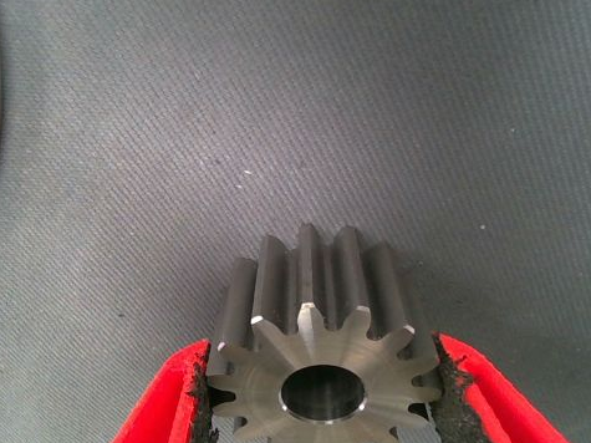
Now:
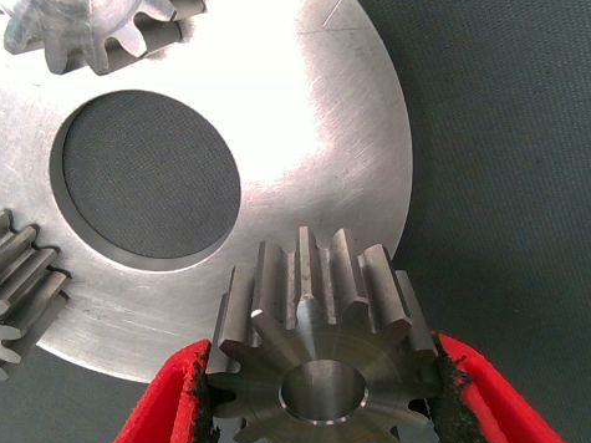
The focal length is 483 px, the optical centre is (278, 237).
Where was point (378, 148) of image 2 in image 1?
moved
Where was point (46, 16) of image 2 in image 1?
out of view
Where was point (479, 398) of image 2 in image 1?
on the gripper
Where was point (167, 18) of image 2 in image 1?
out of view
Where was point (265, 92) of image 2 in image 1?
out of view
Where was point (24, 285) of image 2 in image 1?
out of view
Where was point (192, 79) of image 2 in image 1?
out of view
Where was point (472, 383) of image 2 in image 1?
on the gripper
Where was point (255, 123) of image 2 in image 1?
out of view
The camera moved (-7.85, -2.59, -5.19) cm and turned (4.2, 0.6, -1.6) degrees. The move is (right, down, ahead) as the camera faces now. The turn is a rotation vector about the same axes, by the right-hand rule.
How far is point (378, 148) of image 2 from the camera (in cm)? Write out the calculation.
Same point in image 1: it moved, so can't triangulate
Depth ≈ 11.6 cm
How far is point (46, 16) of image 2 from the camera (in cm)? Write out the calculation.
Same point in image 1: out of view, so can't triangulate
Depth ≈ 8.3 cm
